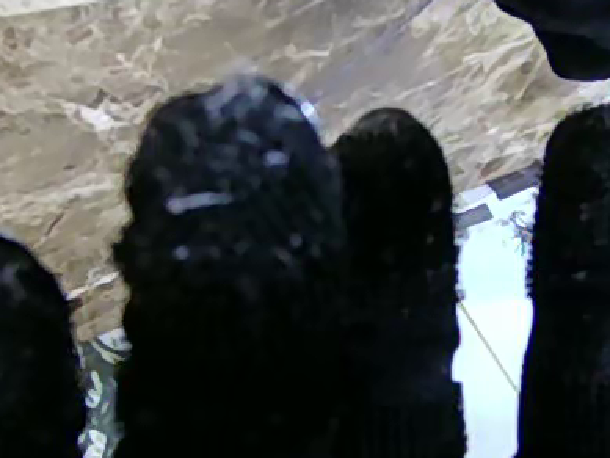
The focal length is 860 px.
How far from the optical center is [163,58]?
31.7 cm

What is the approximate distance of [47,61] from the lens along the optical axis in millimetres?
290

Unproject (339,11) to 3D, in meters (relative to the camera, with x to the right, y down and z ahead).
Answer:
(0.014, -0.085, 0.343)

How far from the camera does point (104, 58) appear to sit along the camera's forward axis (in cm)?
30.1

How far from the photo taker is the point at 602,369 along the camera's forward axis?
4.34 inches

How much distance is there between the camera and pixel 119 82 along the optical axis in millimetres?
315

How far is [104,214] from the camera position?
38.3 centimetres

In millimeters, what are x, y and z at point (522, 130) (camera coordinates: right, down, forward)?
(143, -63, 556)

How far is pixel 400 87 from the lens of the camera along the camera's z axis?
1.382 feet

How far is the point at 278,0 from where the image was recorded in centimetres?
32.0

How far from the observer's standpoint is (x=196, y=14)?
1.004 feet
